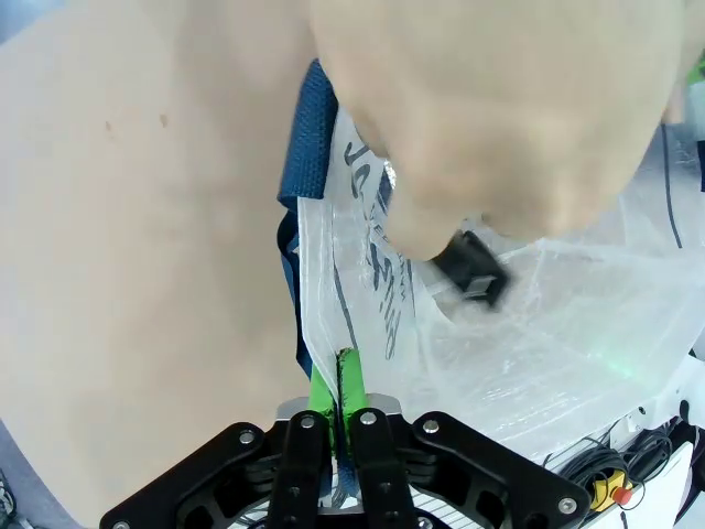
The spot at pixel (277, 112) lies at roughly 13 inches from the camera.
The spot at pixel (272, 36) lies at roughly 13 inches from the camera.
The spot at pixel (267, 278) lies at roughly 14 inches from the camera.
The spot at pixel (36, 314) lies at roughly 13 inches from the camera.
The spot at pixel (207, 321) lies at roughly 14 inches from the camera.
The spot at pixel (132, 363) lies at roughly 14 inches from the camera.
